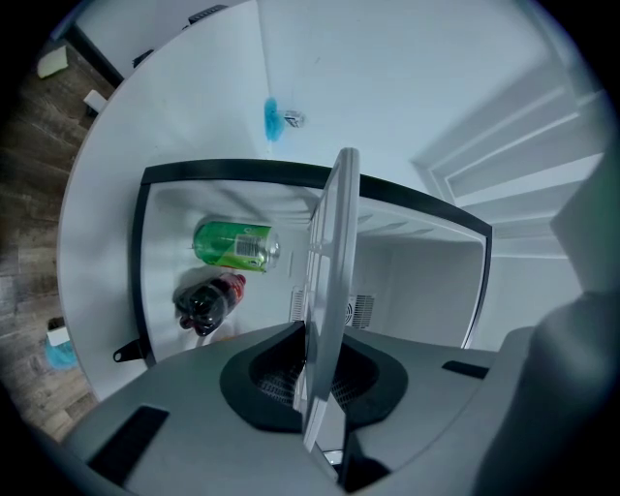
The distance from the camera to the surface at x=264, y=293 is 12.2 in.
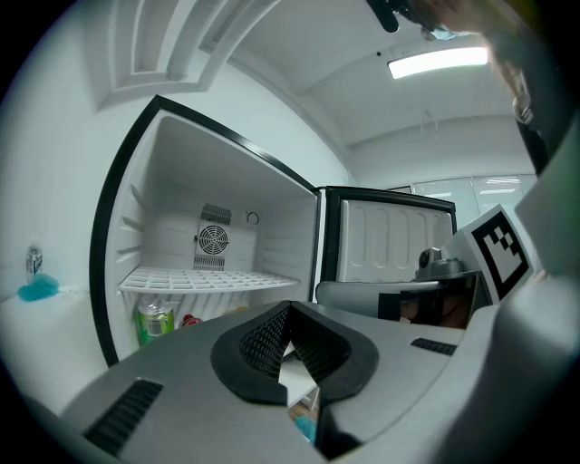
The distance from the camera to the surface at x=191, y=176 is 10.4 in.
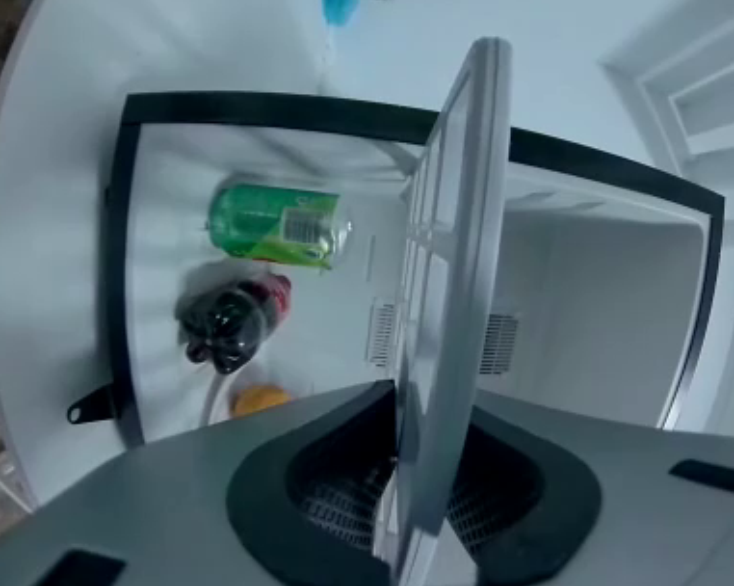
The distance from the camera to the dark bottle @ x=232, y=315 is 8.1 in.
